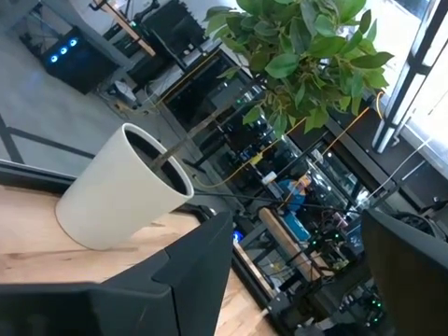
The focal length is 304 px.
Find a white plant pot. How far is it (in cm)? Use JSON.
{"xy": [120, 190], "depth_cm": 36.8}
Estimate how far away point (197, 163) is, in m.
5.14
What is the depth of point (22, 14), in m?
2.96
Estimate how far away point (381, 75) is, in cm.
36.8
